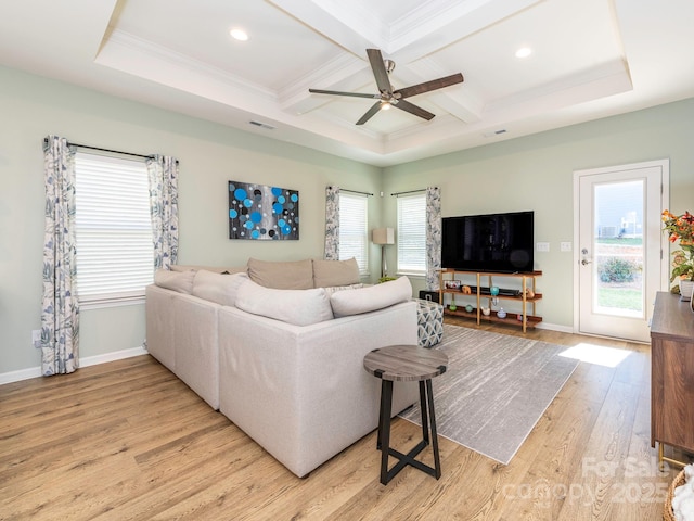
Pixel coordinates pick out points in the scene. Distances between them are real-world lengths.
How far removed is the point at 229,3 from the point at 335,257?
12.2ft

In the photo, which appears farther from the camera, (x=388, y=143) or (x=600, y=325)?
(x=388, y=143)

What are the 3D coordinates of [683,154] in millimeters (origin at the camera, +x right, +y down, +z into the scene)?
(3718, -1167, 3600)

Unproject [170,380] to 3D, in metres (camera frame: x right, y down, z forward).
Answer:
(-1.61, 1.09, 2.97)

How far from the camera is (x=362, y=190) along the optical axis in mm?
6285

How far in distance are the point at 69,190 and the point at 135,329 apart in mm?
1564

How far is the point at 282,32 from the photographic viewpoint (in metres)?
2.87

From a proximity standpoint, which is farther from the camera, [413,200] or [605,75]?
[413,200]

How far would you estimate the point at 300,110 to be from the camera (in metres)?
4.10

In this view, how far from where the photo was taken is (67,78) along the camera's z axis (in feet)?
10.2

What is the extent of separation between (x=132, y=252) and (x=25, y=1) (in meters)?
2.22

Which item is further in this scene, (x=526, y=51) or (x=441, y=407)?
(x=526, y=51)

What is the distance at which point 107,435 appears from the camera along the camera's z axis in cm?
211

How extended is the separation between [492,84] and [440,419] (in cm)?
369

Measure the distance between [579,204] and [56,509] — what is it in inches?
218

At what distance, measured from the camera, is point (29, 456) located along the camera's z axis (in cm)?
190

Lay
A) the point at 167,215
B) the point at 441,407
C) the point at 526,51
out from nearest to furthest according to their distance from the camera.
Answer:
1. the point at 441,407
2. the point at 526,51
3. the point at 167,215

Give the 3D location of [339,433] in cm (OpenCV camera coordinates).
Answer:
(-4, 96, 181)

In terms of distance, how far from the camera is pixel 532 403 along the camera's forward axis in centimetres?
248

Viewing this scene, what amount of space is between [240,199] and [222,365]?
9.20 ft

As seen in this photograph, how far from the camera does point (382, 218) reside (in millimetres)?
6730

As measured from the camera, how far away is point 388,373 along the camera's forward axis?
1571mm

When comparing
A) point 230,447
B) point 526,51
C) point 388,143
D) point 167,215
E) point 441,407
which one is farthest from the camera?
point 388,143
